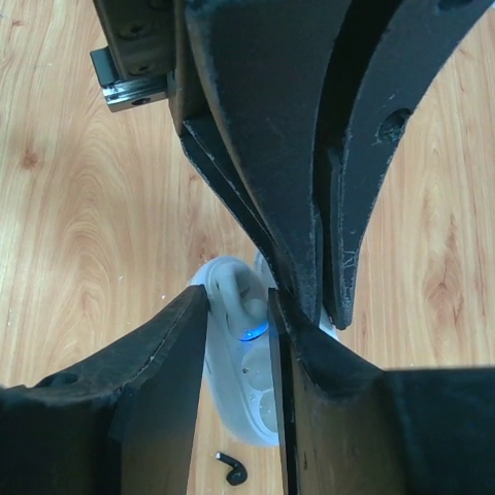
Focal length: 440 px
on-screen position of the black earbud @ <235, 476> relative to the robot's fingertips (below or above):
below
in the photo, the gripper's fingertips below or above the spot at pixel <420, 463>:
above
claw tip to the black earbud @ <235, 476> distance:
286 mm
